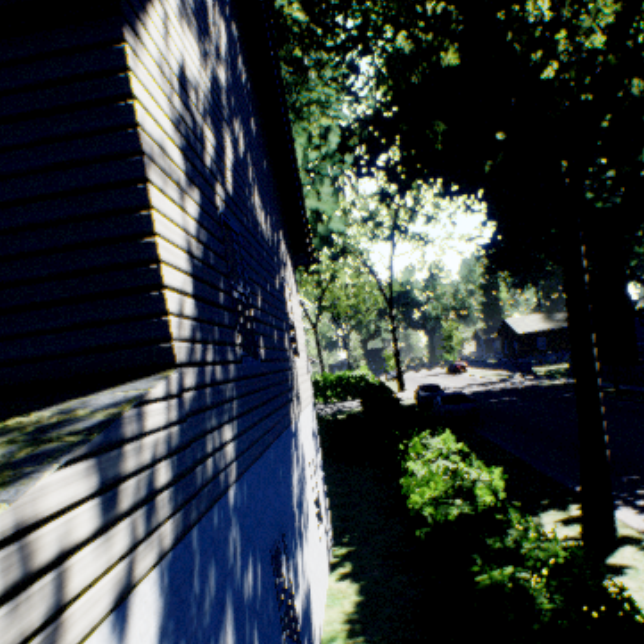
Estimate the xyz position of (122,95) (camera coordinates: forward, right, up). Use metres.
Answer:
(3.79, -1.24, 1.36)

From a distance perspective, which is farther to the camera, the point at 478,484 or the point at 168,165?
the point at 478,484

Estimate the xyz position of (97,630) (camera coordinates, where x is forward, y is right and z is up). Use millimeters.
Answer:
(2038, -879, -1203)

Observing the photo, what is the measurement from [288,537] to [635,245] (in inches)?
1888

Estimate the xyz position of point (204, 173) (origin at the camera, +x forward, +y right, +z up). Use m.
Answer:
(5.46, -1.08, 1.29)

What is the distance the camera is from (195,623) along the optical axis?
10.1 ft

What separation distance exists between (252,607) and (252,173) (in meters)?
6.28

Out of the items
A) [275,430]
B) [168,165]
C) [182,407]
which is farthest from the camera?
[275,430]

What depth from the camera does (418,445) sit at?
1206cm

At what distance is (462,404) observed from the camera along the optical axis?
30749 mm

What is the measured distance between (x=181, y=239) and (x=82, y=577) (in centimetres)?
273

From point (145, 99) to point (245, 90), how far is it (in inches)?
231

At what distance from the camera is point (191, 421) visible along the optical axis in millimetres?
3736

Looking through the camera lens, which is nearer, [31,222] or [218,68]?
[31,222]

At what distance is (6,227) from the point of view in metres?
3.78

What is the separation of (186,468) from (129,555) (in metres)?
1.02

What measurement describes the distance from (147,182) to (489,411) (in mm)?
33535

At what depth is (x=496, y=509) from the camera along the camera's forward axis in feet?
26.2

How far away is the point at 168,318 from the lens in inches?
145

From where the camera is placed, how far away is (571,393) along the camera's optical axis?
3831 centimetres

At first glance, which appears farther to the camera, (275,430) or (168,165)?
(275,430)

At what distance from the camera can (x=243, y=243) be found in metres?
7.03

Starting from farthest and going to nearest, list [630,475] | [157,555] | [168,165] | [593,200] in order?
[593,200] > [630,475] > [168,165] > [157,555]
